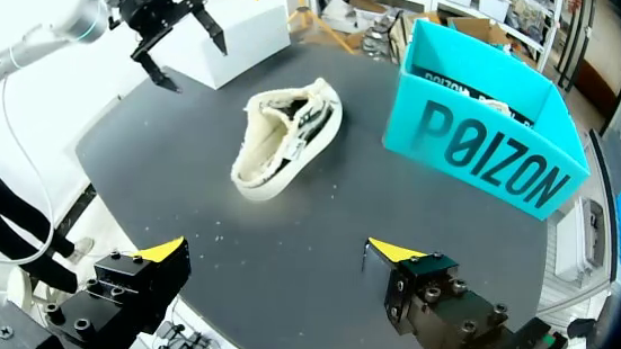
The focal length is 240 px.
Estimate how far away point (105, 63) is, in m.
1.14
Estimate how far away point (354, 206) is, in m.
0.33
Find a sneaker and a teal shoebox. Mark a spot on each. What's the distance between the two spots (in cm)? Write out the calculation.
Sneaker: pixel (293, 123), depth ≈ 32.9 cm
Teal shoebox: pixel (433, 135), depth ≈ 30.6 cm
Offset across the image ≈ 21.5 cm
Depth offset = 32.9 − 30.6 = 2.3 cm
Total distance = √(offset across the image² + depth offset²) = √(21.5² + 2.3²) = 21.6 cm
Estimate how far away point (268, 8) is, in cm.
55.9
